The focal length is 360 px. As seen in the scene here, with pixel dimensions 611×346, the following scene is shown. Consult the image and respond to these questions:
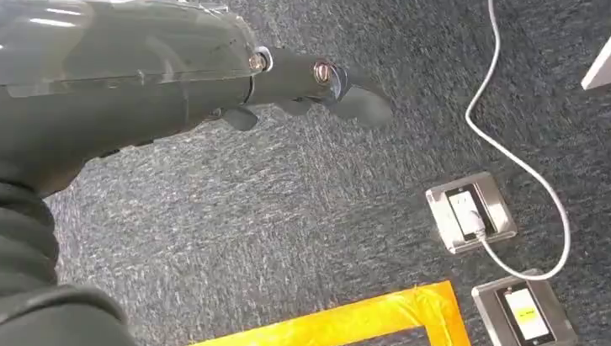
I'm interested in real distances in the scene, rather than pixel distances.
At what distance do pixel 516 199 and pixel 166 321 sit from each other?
0.628 meters

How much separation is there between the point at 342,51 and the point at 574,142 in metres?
0.421

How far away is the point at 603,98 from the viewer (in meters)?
0.588

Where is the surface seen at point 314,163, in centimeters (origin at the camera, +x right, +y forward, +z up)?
(1.5, 65.5, 1.6)

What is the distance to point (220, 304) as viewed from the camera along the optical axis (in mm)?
623

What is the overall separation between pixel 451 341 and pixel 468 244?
5.79 inches

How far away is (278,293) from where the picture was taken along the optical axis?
0.608m

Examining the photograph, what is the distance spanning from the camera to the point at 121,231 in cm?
69.8

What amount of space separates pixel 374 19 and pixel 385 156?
0.924ft

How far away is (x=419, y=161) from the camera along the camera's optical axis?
2.029 ft

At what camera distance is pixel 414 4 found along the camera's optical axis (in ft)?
2.306

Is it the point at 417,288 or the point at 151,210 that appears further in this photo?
the point at 151,210

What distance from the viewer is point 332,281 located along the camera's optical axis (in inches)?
23.42

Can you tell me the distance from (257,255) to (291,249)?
0.062m

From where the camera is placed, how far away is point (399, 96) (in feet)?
2.155

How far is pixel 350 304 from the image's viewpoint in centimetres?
58.0

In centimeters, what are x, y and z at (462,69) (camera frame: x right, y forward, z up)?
(27.8, 64.8, 18.4)

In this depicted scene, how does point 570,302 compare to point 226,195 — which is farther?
point 226,195

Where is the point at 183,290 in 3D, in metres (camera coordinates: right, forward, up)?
(-0.222, 0.643, -0.214)

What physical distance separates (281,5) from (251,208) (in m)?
0.434
